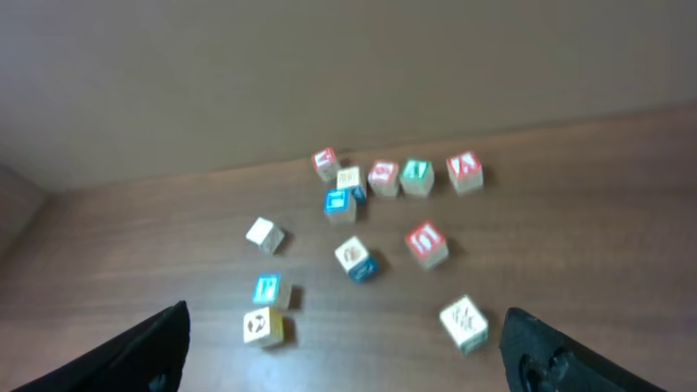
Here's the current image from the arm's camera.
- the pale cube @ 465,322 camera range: 297 millimetres.
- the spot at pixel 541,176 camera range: 384 millimetres.
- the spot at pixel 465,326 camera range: 296 millimetres.
